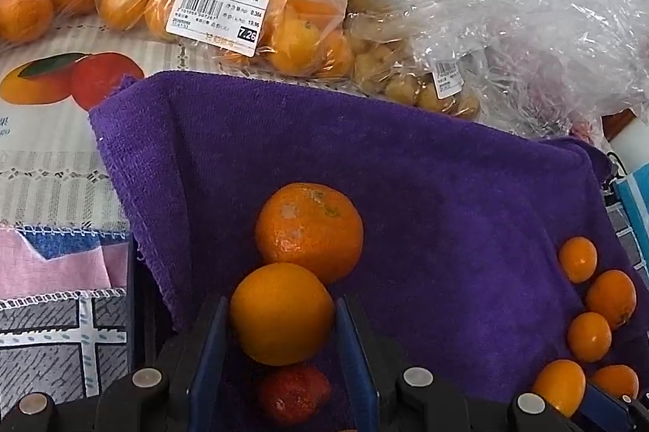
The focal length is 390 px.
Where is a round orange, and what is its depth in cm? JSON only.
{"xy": [282, 314], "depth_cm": 11.1}
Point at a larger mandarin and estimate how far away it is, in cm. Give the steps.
Position in the image: (310, 231)
Edges: (260, 211), (363, 248)
Apparent span = sqrt((363 - 260)^2 + (248 - 211)^2) = 109 px
Actual span: about 4.1 cm
Depth = focal length * actual span / apparent span = 390 * 4.1 / 109 = 14.7 cm
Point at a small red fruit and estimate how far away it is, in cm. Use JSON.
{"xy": [294, 394], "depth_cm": 11.4}
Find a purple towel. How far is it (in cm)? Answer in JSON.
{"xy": [445, 211], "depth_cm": 20.4}
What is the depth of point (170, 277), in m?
0.111
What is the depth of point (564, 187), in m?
0.244
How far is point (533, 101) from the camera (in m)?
0.259
